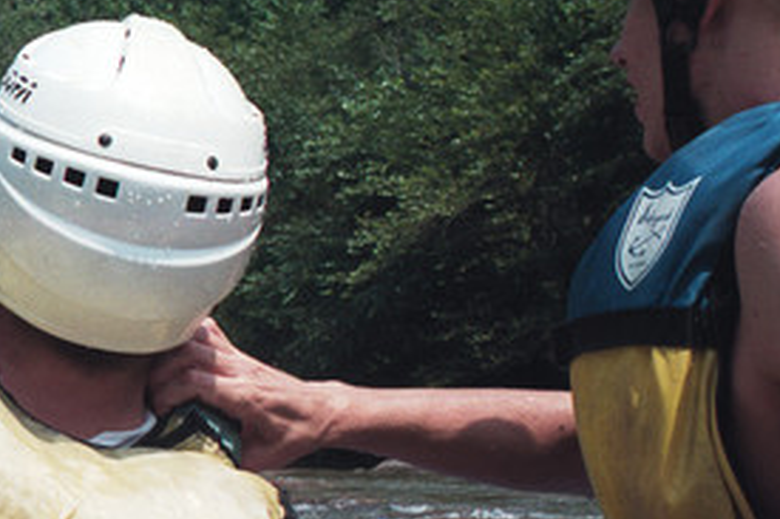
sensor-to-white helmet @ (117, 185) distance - 2.11m.
